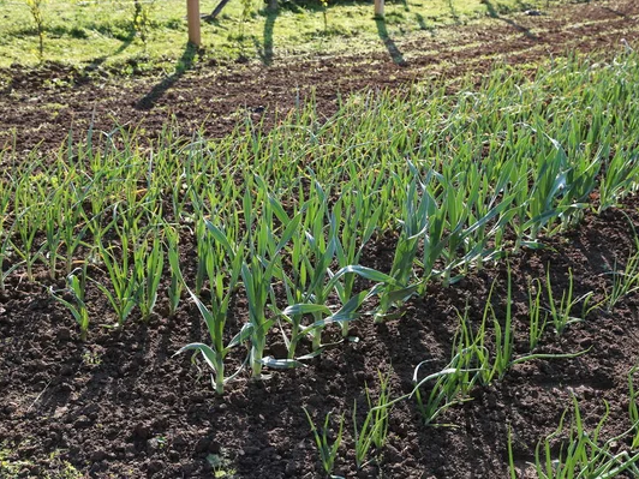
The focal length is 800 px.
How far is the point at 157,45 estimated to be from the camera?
6082mm

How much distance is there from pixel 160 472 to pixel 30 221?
4.03 ft

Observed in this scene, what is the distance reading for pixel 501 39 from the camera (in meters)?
7.35

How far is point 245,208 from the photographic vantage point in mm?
2687

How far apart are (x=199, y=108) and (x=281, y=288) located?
2.09 metres

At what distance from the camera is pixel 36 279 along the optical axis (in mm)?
2911

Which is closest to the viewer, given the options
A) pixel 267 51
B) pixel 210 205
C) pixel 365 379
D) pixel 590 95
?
pixel 365 379

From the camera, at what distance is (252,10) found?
24.5ft

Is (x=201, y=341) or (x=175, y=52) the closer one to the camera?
(x=201, y=341)

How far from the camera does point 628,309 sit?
297cm

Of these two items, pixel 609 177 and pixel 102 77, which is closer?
pixel 609 177

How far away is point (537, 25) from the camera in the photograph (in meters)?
8.11

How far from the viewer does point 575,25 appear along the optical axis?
8.19 metres

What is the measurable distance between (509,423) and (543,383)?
27 cm

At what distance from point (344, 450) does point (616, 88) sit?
3.04 metres

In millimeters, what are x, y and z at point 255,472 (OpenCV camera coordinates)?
(-170, 616, 2128)

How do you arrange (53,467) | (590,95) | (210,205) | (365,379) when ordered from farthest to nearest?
1. (590,95)
2. (210,205)
3. (365,379)
4. (53,467)

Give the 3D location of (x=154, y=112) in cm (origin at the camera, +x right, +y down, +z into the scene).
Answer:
(-96, -74, 467)

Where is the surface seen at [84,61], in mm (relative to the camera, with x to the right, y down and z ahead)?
(-1599, -1211, 5494)

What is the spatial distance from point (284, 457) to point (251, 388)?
1.01 feet

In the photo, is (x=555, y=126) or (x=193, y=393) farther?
(x=555, y=126)

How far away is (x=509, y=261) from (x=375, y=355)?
2.94ft

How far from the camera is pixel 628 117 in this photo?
4.34 m
